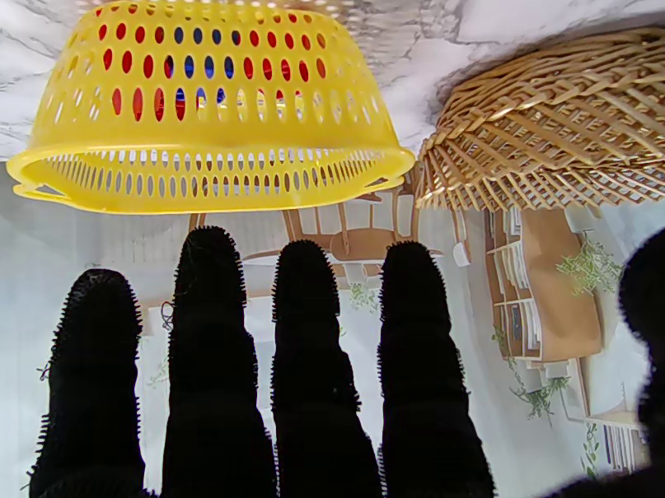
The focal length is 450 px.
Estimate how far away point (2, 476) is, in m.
0.54
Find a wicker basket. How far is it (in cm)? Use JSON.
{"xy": [643, 114], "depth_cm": 21.2}
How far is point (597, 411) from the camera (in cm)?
98.6
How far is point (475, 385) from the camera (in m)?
0.89
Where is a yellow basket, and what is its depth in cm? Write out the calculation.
Position in the image: (214, 114)
Opposite edges: (41, 104), (388, 116)
Apparent span = sqrt((388 - 41)^2 + (116 - 104)^2) = 347 px
Real span: about 12.9 cm
Distance = focal length * real span / apparent span = 450 * 12.9 / 347 = 16.7 cm
